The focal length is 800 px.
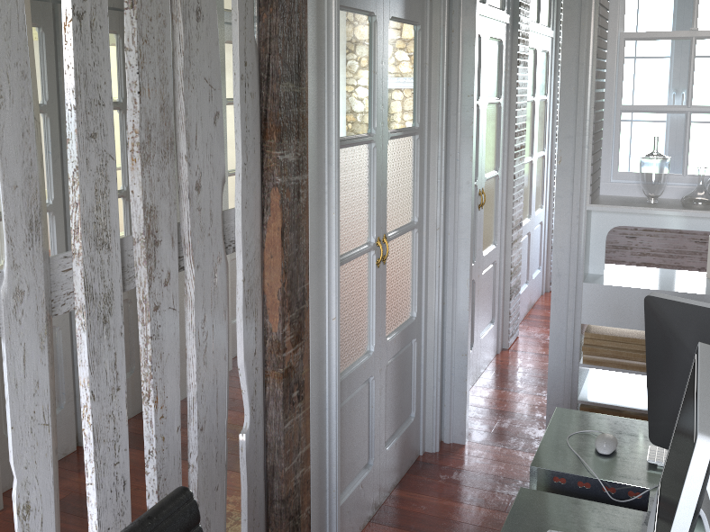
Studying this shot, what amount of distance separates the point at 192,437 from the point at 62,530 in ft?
4.92

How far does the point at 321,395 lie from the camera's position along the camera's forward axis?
2600 millimetres

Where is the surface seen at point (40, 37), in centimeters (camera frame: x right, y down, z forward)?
(-136, -98, 337)

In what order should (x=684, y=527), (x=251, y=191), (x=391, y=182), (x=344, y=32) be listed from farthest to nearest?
(x=391, y=182) → (x=344, y=32) → (x=251, y=191) → (x=684, y=527)

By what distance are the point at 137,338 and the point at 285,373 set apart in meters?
2.07

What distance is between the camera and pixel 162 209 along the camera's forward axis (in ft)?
5.90

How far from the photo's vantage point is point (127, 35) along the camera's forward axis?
164 cm

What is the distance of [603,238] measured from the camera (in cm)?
365

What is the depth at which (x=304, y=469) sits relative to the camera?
8.31 ft

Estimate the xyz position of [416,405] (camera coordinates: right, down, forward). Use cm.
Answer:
(28, 64, 371)

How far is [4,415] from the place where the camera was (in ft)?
11.3

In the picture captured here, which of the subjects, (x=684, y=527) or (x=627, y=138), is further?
(x=627, y=138)

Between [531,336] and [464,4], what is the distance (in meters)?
2.76

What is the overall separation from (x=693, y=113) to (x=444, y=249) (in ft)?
4.15

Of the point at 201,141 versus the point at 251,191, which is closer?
the point at 201,141

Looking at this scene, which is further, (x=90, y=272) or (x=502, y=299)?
(x=502, y=299)

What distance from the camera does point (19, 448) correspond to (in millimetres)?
1484

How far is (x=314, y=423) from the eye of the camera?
2574 millimetres

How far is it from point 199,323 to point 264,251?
36 centimetres

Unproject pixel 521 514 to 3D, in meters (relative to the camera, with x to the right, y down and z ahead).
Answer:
(0.39, 0.58, 1.90)

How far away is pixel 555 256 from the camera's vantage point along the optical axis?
356 centimetres

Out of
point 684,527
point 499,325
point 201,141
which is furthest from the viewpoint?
point 499,325

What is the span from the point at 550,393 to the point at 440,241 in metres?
0.86
